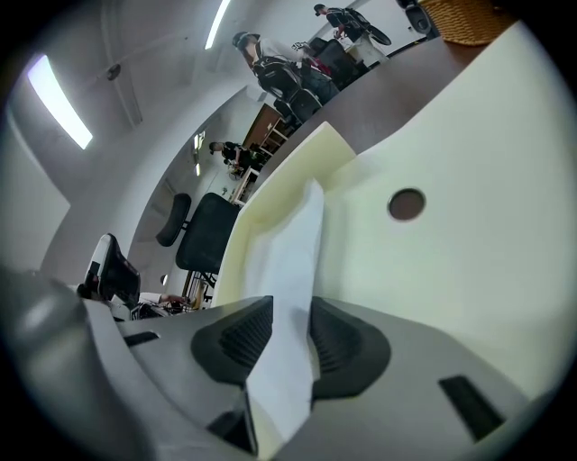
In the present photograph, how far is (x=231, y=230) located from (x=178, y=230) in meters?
0.330

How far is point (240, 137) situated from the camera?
4.975 meters

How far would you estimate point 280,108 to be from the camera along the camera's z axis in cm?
333.0

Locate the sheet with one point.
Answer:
(293, 262)

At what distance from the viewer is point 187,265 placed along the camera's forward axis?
0.674 metres

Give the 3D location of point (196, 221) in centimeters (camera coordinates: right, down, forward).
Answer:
(-58.8, -5.6, 74.5)

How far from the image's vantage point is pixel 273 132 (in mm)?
4618

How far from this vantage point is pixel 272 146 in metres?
5.293

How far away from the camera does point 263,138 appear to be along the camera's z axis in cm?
486.4

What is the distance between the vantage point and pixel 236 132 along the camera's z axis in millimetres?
4752

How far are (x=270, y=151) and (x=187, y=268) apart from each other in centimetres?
598.3

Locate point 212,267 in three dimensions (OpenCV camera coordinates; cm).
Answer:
(-47.0, 22.2, 73.5)

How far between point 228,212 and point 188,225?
0.271 metres

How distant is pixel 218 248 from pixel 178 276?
7.416m

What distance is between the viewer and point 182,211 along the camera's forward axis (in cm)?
70.8
